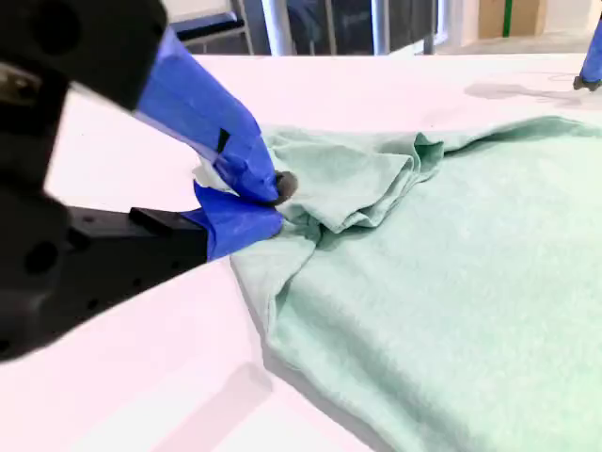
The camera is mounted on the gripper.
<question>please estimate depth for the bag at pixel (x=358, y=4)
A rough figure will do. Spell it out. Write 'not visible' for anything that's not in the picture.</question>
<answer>not visible</answer>
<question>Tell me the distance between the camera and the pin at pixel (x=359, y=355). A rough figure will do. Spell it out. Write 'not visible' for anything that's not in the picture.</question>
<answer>not visible</answer>
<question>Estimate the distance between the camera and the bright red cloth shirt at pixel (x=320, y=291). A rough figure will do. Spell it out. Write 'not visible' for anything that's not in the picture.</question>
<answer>not visible</answer>
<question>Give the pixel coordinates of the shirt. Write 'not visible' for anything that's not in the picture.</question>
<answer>(x=451, y=265)</answer>
